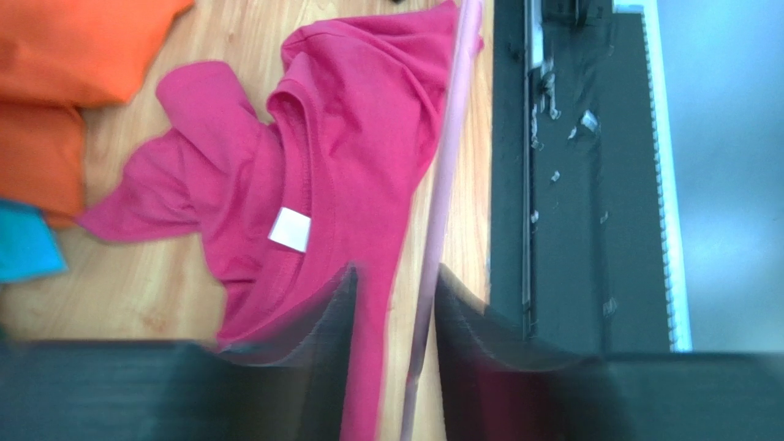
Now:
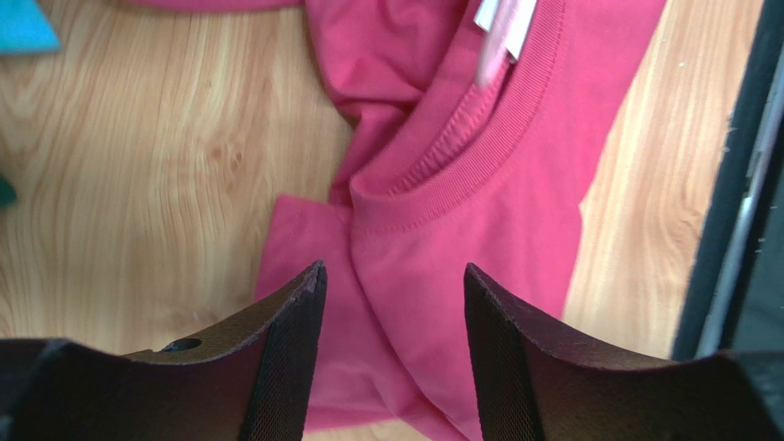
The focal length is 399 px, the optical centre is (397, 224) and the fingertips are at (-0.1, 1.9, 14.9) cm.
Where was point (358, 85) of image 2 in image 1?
[229, 273]
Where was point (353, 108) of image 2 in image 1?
[227, 286]
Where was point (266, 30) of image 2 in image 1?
[184, 247]
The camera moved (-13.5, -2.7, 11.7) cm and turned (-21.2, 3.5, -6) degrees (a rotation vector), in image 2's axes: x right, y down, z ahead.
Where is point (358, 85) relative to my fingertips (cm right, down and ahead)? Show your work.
Same point in image 1: (229, 273)
Lens distortion: small
Corrected for the turn = (229, 273) rotated by (21.2, -3.5, 6) degrees = (197, 102)
Parallax in x = 197 − 358 = -161 px
Pixels from centre = 197 − 397 = -200 px
Depth = (focal length × move right − pixels from centre × move ahead) / parallax = (399 × (-13.5) − (-200) × 11.7) / (-161) = (-5386.5 − (-2340)) / (-161) = -3046.5 / (-161) = 18.9 cm
Right of the camera = (x − centre x) × depth / focal length = (358 − 397) × 18.9 / 399 = -1.8 cm
Down from the camera = (y − centre y) × depth / focal length = (85 − 224) × 18.9 / 399 = -6.6 cm
From the fingertips = (right, down, depth) − fingertips = (-1.8, -6.6, 18.9) − (-0.1, 1.9, 14.9) = (-1.7, -8.5, 4.0) cm
Would closing now pinch that exact spot? no
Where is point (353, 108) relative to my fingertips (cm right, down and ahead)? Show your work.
Same point in image 1: (227, 286)
Lens distortion: small
Corrected for the turn = (227, 286) rotated by (21.2, -3.5, 6) degrees = (196, 116)
Parallax in x = 196 − 353 = -157 px
Pixels from centre = 196 − 397 = -201 px
Depth = (focal length × move right − pixels from centre × move ahead) / parallax = (399 × (-13.5) − (-201) × 11.7) / (-157) = (-5386.5 − (-2351.7)) / (-157) = -3034.8 / (-157) = 19.3 cm
Right of the camera = (x − centre x) × depth / focal length = (353 − 397) × 19.3 / 399 = -2.1 cm
Down from the camera = (y − centre y) × depth / focal length = (108 − 224) × 19.3 / 399 = -5.6 cm
From the fingertips = (right, down, depth) − fingertips = (-2.1, -5.6, 19.3) − (-0.1, 1.9, 14.9) = (-2.0, -7.5, 4.4) cm
Would closing now pinch that exact spot? no
